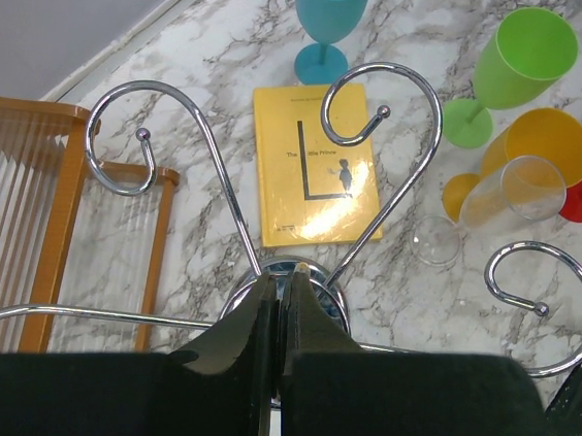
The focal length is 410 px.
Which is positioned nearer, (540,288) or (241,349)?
(241,349)

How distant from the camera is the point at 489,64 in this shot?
410mm

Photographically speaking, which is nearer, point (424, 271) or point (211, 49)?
point (424, 271)

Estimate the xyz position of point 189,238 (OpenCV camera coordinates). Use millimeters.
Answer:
(-126, 26, 506)

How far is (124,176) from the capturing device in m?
0.504

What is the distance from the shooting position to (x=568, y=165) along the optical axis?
0.386 meters

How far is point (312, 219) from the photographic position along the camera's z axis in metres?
0.500

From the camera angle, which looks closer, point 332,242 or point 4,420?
point 4,420

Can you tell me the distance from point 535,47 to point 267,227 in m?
0.358

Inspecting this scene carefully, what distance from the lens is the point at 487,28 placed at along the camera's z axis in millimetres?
593

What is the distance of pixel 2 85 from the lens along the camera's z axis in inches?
19.79

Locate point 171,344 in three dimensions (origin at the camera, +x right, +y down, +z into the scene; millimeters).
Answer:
(-140, 149, 473)

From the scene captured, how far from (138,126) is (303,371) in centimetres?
56.7

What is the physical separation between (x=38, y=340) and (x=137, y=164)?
0.268 metres

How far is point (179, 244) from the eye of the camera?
0.504m

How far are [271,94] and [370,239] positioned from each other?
0.232 m

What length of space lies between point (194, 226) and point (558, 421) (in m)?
0.497

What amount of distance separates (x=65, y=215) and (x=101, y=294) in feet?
0.564

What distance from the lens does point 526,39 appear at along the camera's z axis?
0.432 meters

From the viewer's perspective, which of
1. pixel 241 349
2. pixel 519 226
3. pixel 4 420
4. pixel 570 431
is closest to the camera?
pixel 4 420

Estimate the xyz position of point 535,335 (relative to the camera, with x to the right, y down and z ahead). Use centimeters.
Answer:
(30.1, 14.5, 48.1)

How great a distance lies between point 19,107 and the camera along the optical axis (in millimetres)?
360

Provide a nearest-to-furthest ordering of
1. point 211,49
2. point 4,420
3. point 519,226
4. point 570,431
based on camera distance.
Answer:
point 4,420 → point 519,226 → point 570,431 → point 211,49
